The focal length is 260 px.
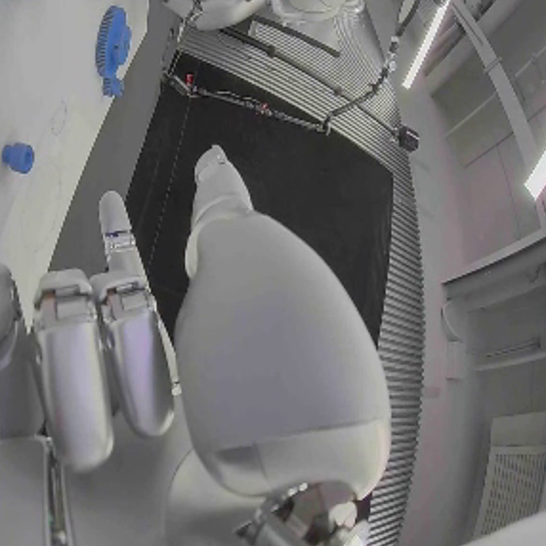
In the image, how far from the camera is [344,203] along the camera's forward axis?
4.170ft

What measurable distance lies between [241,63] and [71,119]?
110.2 cm

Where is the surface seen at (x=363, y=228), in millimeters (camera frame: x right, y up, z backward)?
(476, 175, -1327)

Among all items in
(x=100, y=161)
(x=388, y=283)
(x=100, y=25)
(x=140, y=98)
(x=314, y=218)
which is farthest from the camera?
(x=388, y=283)

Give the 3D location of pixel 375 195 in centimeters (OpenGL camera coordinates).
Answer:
(58.3, 32.6, -140.1)

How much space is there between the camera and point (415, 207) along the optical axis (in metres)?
1.740

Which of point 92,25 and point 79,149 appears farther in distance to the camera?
point 79,149

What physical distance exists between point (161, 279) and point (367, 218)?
1.056 m

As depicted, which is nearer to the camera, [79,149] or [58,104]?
[58,104]

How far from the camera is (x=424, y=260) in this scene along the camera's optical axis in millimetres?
1723

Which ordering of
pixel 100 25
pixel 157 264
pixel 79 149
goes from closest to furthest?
pixel 100 25, pixel 79 149, pixel 157 264

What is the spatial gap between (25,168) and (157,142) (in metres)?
0.909

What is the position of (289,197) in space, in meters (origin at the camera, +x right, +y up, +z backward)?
(0.075, 0.258, -1.115)

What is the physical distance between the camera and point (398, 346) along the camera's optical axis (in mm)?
1466

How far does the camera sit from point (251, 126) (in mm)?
1059

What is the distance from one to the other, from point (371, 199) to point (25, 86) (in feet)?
4.867

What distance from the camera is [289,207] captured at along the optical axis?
1111mm

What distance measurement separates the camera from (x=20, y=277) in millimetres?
131

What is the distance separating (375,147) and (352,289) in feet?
2.620

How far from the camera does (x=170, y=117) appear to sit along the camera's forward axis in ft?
2.912

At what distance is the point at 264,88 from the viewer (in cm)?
107.3

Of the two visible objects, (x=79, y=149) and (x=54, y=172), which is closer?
(x=54, y=172)

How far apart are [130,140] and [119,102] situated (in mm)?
148
